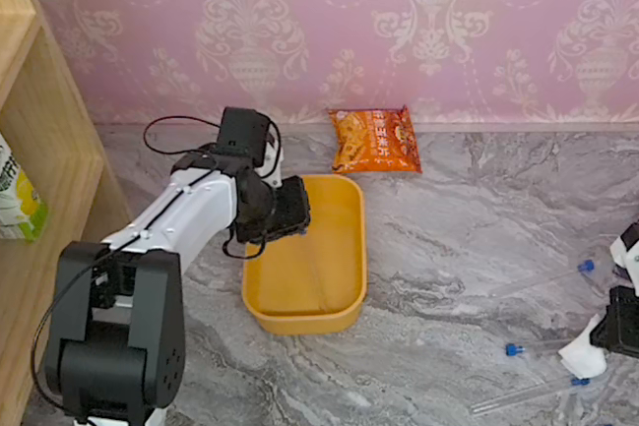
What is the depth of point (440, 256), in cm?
107.1
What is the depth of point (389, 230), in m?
1.101
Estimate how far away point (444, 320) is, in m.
1.003
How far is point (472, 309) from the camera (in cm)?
101.5
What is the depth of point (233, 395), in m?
0.938
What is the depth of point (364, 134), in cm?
116.7
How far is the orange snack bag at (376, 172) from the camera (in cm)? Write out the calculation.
Edges: (332, 171), (420, 172)
Physical size ~ 14.0 cm
Apparent size = sqrt((420 - 332)**2 + (172 - 171)**2) = 88 px
Focal length ~ 730 px
Depth = focal length * physical size / apparent size = 730 * 14.0 / 88 = 116.1 cm
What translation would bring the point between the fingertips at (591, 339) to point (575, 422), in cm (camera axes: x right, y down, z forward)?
-0.6, 11.2, 4.8
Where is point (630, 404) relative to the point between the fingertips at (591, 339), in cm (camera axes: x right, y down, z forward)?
6.8, 9.5, 6.4
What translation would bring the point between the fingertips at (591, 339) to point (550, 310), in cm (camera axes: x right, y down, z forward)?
-1.4, -1.1, 15.3
